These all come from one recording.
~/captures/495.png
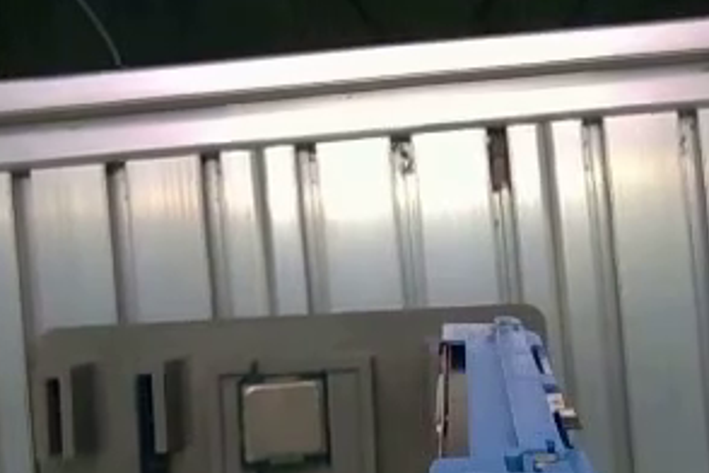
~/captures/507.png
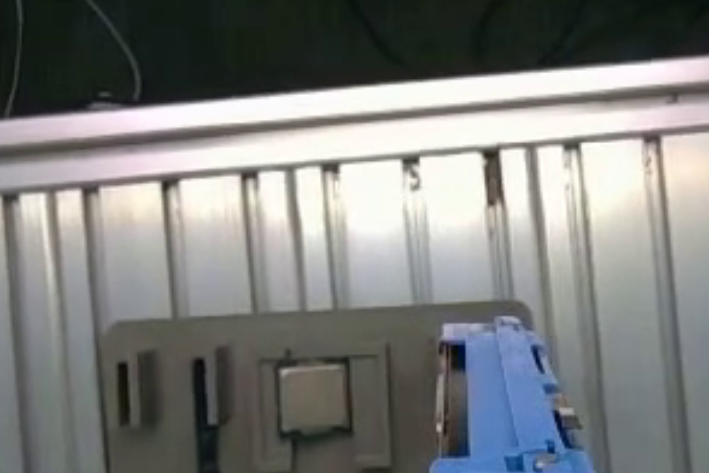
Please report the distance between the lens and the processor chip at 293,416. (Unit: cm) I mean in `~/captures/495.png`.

About 37.9cm

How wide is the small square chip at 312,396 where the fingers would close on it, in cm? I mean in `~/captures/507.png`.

About 3.3cm

